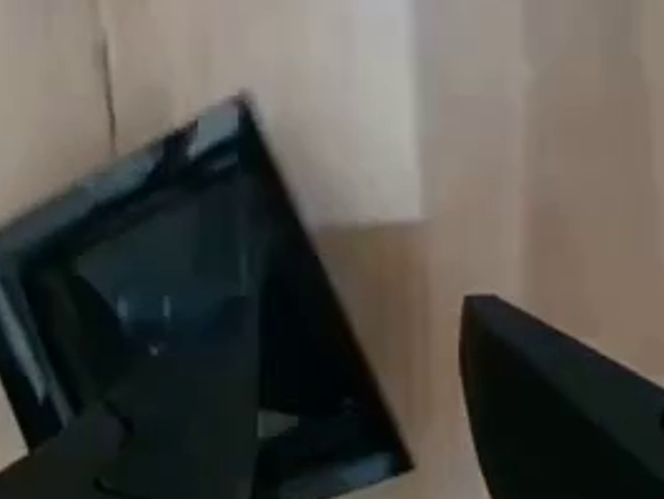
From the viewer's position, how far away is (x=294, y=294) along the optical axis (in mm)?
138

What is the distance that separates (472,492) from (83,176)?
0.09m

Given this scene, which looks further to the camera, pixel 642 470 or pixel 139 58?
pixel 139 58

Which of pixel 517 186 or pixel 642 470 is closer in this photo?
pixel 642 470

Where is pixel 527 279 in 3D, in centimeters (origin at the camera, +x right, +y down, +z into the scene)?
(3.1, 0.5, 13.1)

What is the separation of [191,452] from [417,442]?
0.08 m

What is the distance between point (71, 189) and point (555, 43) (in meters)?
0.09

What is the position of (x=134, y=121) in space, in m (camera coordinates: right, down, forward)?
(-0.036, -0.023, 0.145)

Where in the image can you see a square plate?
(179, 324)

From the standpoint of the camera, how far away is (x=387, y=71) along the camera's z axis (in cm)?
13.3

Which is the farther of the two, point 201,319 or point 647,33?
point 201,319

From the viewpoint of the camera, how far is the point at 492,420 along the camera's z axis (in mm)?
95

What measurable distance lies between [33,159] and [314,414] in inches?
2.78

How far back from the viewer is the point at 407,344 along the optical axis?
13.7 cm

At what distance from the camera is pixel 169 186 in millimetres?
141

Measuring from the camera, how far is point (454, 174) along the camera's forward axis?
132 millimetres

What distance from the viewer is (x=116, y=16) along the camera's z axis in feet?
0.47

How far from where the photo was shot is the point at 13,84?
150mm
